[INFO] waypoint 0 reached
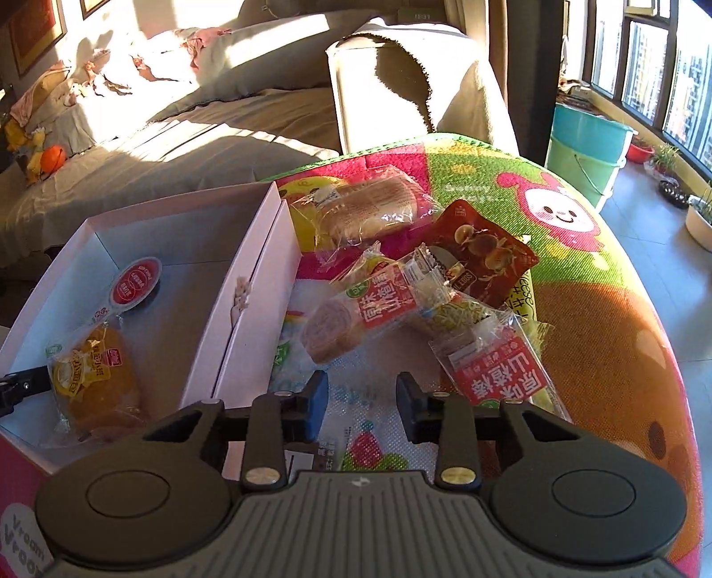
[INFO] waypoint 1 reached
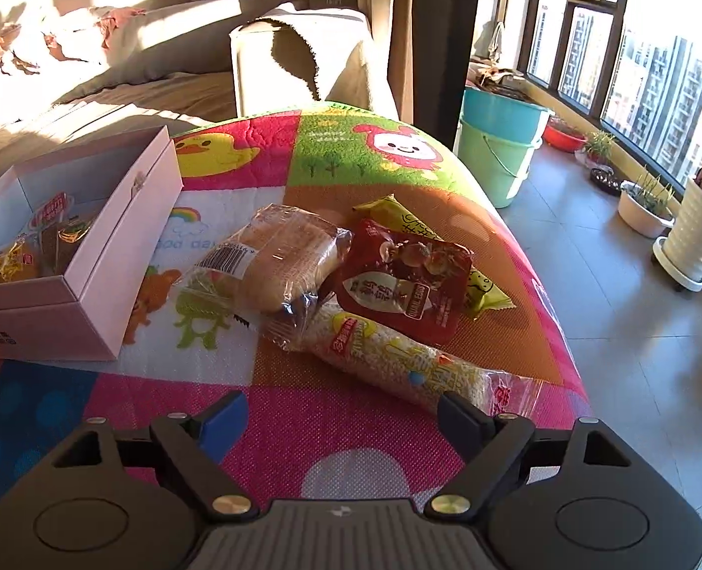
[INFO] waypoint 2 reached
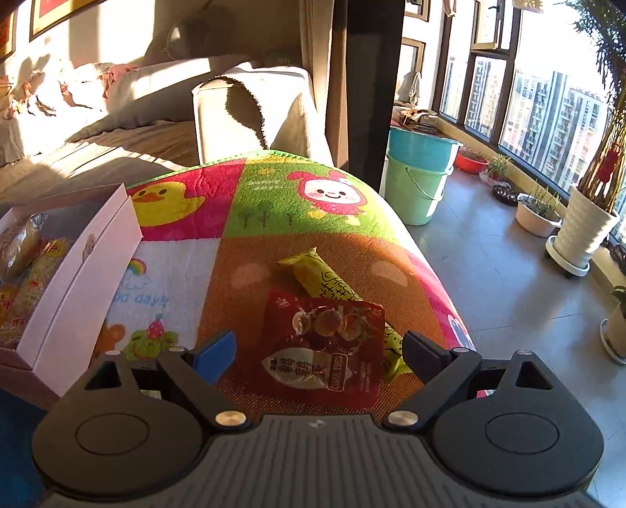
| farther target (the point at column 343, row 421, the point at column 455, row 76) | the point at column 455, row 76 |
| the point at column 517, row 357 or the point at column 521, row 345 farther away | the point at column 521, row 345 |
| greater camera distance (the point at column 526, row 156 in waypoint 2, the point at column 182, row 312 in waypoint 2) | the point at column 526, row 156 in waypoint 2 |
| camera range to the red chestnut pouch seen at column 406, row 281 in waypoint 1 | 8.6 in |
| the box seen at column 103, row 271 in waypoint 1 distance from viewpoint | 7.0 in |
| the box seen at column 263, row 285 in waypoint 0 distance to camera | 7.0 in |
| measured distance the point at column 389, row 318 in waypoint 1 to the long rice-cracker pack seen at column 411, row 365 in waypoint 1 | 1.7 in |
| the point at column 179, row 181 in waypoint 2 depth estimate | 15.1 in |
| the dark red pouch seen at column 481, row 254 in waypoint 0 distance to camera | 7.9 in |
